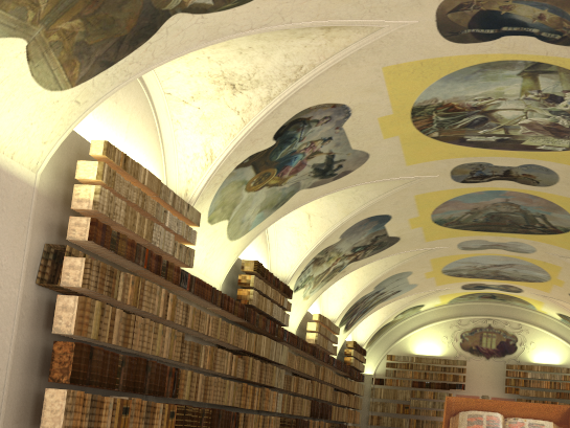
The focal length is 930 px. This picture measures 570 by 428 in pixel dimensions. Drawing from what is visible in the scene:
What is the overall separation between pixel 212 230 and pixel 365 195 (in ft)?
18.3

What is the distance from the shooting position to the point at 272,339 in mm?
22109

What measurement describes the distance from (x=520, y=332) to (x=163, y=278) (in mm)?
27737

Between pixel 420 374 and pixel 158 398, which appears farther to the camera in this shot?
pixel 420 374

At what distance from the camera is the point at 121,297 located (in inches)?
484

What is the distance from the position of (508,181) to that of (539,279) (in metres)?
12.0

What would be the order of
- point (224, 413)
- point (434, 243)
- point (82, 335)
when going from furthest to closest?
point (434, 243), point (224, 413), point (82, 335)

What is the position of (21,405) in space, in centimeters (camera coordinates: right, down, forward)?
(-308, 226, 1116)

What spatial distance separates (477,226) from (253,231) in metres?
9.18

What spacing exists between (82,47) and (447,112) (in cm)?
812

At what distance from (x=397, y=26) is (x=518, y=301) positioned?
2671cm

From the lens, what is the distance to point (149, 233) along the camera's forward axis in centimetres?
1312

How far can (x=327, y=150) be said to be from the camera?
17472 millimetres

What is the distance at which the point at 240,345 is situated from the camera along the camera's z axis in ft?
59.5

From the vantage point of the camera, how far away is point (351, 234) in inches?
929

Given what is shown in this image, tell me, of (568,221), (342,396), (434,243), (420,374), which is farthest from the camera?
(420,374)

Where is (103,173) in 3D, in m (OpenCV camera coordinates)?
(-2.18, -0.48, 11.56)

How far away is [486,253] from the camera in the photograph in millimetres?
29344

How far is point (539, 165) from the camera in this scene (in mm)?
19573

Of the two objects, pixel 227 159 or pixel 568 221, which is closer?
pixel 227 159

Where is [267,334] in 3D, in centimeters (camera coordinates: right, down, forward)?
(-40, 271, 2095)

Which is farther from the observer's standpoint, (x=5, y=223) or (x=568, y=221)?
(x=568, y=221)

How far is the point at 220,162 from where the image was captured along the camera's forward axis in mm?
15318
